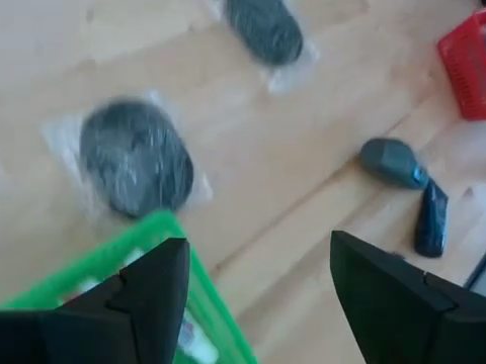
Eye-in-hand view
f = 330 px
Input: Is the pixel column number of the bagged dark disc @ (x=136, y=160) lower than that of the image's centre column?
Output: yes
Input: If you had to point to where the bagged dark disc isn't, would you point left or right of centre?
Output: right
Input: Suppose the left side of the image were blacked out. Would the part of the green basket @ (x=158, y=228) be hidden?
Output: yes
